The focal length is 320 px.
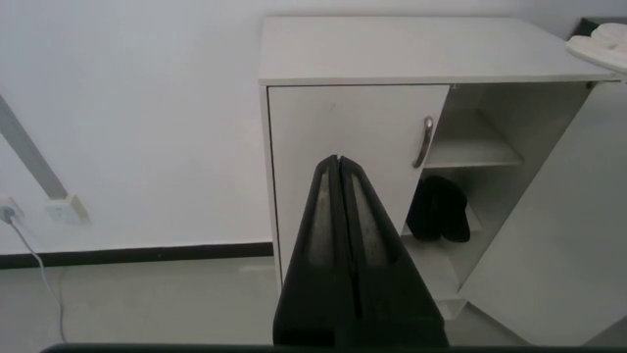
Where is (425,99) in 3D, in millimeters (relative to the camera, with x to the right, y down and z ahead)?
(171, -123, 494)

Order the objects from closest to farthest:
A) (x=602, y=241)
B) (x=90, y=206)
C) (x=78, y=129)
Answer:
(x=602, y=241) < (x=78, y=129) < (x=90, y=206)

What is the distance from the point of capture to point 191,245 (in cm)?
114.2

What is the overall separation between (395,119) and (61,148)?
863 mm

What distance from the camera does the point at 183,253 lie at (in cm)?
115.2

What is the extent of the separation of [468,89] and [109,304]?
1.29 metres

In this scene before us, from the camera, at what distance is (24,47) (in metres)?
0.68

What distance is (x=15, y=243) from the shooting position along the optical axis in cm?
106.1

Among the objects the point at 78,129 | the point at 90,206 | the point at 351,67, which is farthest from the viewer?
the point at 90,206

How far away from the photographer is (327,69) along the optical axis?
471 mm

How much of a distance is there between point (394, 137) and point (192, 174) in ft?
2.08

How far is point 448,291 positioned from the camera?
98.3 cm

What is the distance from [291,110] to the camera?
0.47 m

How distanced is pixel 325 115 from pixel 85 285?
3.659ft

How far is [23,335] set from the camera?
990 mm

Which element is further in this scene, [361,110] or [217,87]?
[217,87]

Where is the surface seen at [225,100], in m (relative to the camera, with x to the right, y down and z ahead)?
(-0.218, -0.197, 0.795)

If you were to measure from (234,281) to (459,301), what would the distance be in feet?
2.45

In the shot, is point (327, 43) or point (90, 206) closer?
point (327, 43)

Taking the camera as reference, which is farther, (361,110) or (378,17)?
(378,17)

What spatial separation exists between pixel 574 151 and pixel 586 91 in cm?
10.9

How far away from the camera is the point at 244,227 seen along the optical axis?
1115 mm

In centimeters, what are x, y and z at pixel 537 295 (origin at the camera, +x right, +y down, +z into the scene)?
(55.5, 28.7, 79.6)
